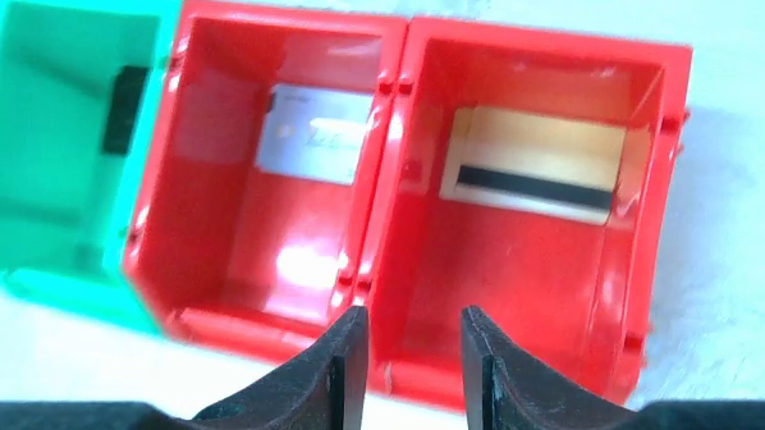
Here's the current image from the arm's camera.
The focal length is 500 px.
What lateral offset do the fingertips have to make up to be aligned with the gold card at x=537, y=167?
right: 6.9 cm
Tell me which is closer to the gripper: the green-and-red bin tray at x=384, y=141 or the black card at x=126, y=109.
the green-and-red bin tray
How far is the silver card at x=314, y=135 displaced sideways from the gripper fingers?
left: 6.3 cm
